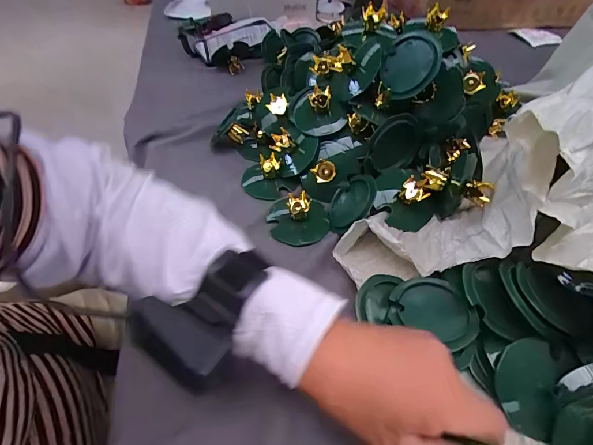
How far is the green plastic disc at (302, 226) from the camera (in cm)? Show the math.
Edge pixels: (267, 222), (329, 222)
Actual size ≈ 7.7 cm
Apparent size = 329 − 267 = 62 px
Focal length ≈ 340 px
Depth = focal length × actual size ÷ apparent size = 340 × 7.7 ÷ 62 = 42.2 cm
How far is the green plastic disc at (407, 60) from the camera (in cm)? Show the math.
Edge pixels: (411, 31), (411, 98)
Actual size ≈ 7.5 cm
Apparent size = 98 − 31 = 67 px
Depth = focal length × actual size ÷ apparent size = 340 × 7.5 ÷ 67 = 38.1 cm
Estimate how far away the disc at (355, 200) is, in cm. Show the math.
Edge pixels: (367, 174), (335, 233)
Actual size ≈ 7.8 cm
Apparent size = √((367 − 335)² + (233 − 174)²) = 67 px
Depth = focal length × actual size ÷ apparent size = 340 × 7.8 ÷ 67 = 39.6 cm
